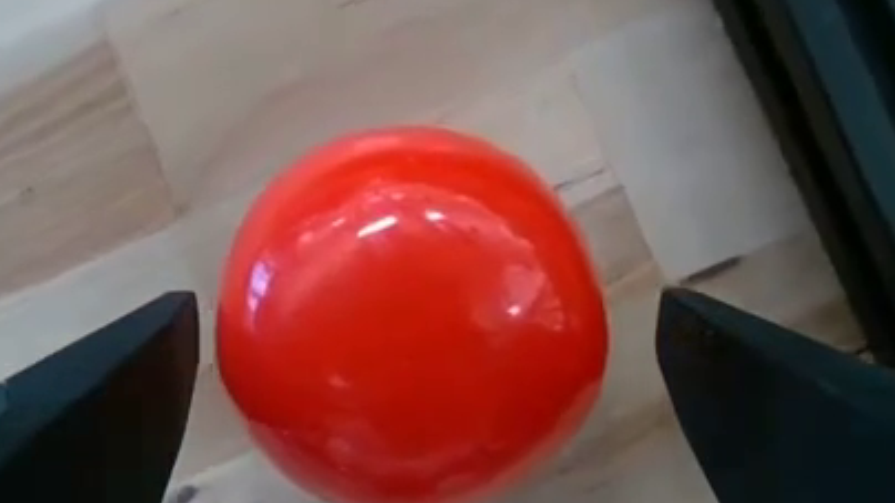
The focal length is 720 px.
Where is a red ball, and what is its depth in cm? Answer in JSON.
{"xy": [410, 313], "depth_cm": 9.1}
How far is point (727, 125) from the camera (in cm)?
12.2
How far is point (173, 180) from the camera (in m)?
0.133
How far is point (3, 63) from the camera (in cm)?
13.7
